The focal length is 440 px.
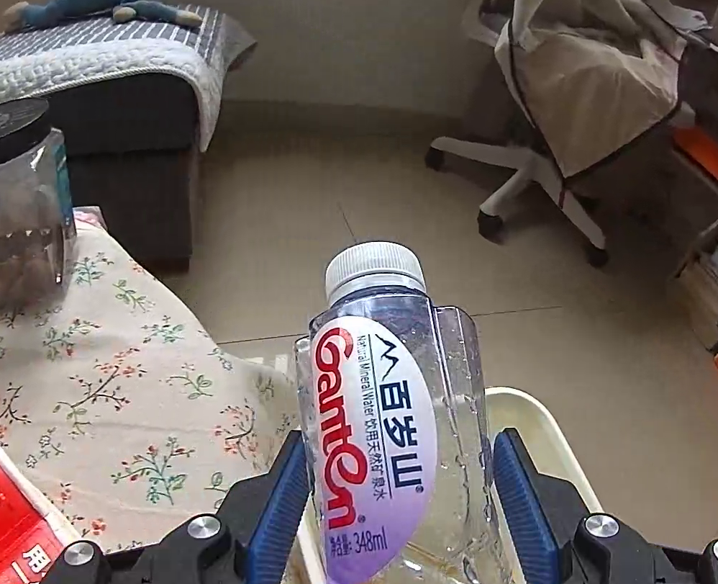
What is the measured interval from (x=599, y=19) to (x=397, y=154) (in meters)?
0.671

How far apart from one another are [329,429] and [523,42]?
2.664 feet

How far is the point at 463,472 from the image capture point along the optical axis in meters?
0.095

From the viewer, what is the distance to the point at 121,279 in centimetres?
36.7

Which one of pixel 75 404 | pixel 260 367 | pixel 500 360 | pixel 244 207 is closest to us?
pixel 75 404

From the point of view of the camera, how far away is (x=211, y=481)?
9.78 inches

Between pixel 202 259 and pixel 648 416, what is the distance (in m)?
0.897

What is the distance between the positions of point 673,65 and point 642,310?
2.060 ft

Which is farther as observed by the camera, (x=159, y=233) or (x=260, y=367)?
(x=159, y=233)

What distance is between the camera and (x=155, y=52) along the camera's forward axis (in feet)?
1.551

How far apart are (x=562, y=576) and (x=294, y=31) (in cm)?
123.7

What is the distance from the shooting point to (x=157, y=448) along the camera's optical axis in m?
0.255

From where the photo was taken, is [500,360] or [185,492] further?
[500,360]

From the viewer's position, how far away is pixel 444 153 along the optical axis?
1224mm

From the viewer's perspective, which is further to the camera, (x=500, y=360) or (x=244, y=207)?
(x=244, y=207)

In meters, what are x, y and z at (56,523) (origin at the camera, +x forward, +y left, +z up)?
(0.177, 0.172, -0.120)

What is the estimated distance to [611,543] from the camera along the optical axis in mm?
61

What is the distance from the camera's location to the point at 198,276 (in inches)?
29.03

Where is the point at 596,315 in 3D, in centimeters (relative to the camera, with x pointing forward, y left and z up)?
(89.5, -53.1, -4.5)

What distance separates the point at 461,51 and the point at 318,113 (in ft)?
1.549

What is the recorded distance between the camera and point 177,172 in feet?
1.918

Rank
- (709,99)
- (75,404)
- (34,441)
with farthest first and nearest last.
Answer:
(709,99) > (75,404) > (34,441)

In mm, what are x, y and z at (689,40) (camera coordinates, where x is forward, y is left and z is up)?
(764, -813, 680)
